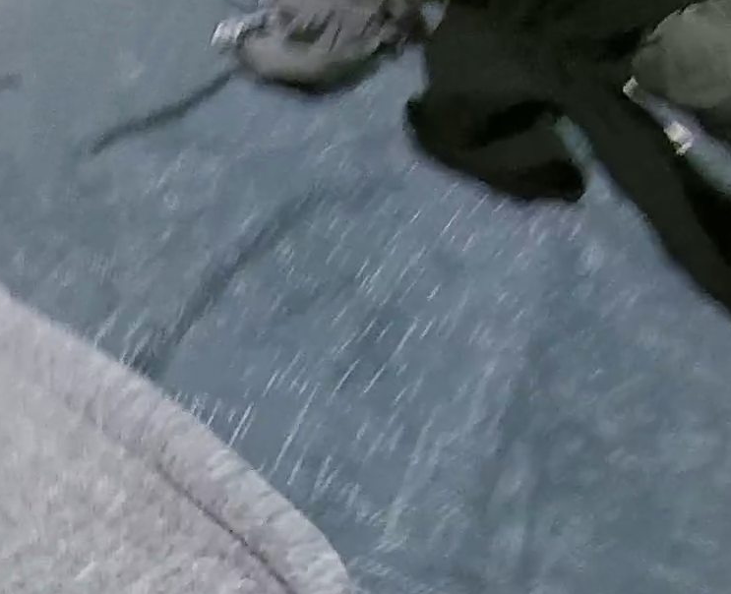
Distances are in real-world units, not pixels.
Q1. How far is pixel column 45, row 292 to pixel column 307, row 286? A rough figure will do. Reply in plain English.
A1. That's roughly 4 inches.

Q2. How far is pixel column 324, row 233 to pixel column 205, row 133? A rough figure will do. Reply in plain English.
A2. That's roughly 3 inches.

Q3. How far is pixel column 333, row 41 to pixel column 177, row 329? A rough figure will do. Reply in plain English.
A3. That's roughly 10 inches.

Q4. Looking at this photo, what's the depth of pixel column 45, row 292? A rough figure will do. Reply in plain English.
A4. The camera is 7 inches from pixel column 45, row 292.

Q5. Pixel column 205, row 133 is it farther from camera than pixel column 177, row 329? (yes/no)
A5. yes

